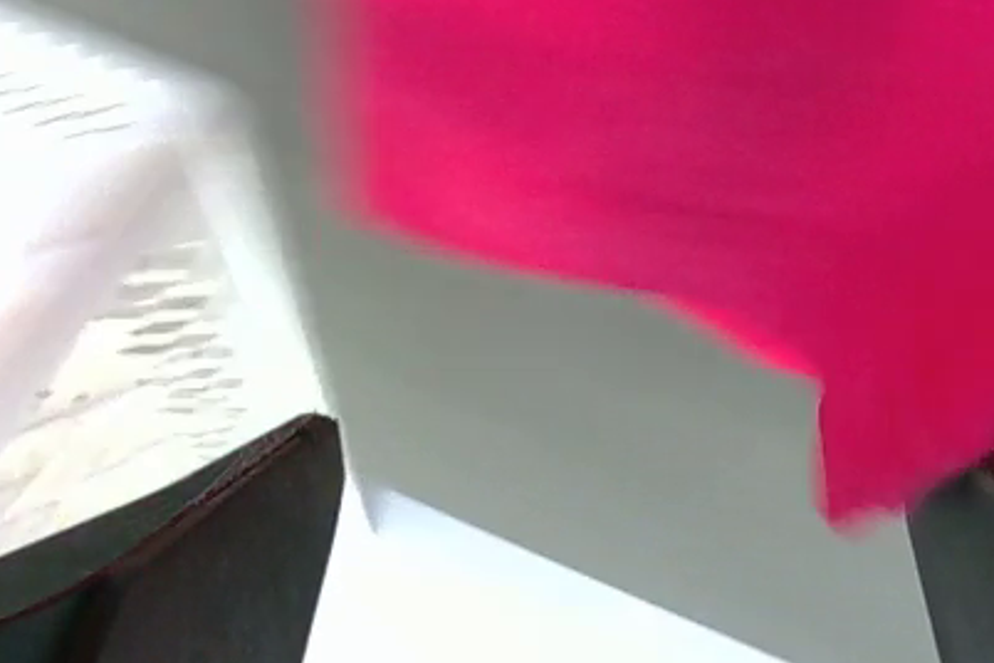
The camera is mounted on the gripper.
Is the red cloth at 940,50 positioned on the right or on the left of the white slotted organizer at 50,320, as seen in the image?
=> right
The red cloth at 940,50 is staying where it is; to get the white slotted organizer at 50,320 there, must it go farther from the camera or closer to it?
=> closer
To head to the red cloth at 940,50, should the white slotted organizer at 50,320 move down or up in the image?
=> up
